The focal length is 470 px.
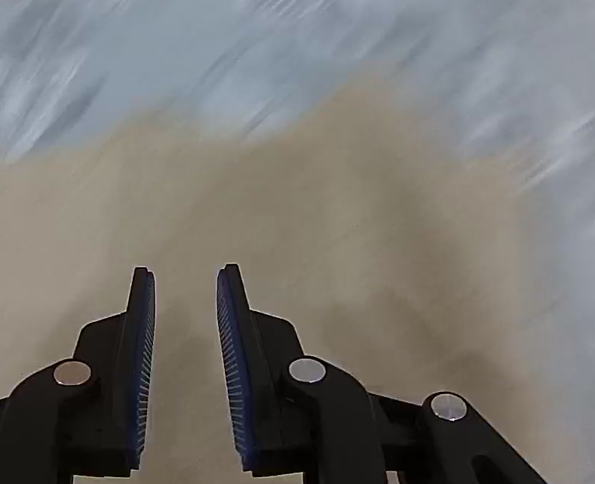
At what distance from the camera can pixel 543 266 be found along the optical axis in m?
0.189

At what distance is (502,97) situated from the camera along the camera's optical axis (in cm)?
22.3

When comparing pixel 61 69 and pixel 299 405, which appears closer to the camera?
pixel 299 405

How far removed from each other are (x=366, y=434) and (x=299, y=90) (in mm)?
209

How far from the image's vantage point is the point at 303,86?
0.247 m

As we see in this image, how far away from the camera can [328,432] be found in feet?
0.226

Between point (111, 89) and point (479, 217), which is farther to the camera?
point (111, 89)

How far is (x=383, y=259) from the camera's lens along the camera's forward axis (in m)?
0.202

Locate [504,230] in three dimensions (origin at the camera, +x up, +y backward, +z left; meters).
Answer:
(0.002, -0.198, -0.095)

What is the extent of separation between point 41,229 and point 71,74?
5.23 inches

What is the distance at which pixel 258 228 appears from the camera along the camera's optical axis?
213mm

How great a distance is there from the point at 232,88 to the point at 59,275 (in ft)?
0.463

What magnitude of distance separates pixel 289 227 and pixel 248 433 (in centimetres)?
14.6

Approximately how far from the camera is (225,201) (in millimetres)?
221

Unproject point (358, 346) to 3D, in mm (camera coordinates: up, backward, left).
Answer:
(-42, -188, -26)

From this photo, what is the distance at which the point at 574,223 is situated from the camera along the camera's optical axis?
192 millimetres

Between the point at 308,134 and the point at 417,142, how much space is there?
0.056 metres

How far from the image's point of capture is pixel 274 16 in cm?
27.4

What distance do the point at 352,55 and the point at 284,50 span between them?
41 mm

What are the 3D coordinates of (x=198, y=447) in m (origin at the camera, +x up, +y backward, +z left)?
(-0.085, -0.176, 0.035)

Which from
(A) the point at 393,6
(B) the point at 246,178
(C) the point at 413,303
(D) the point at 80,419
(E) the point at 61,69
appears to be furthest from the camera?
(E) the point at 61,69

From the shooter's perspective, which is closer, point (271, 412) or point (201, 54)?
point (271, 412)

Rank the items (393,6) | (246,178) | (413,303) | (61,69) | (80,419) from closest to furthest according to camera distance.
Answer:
(80,419) < (413,303) < (246,178) < (393,6) < (61,69)
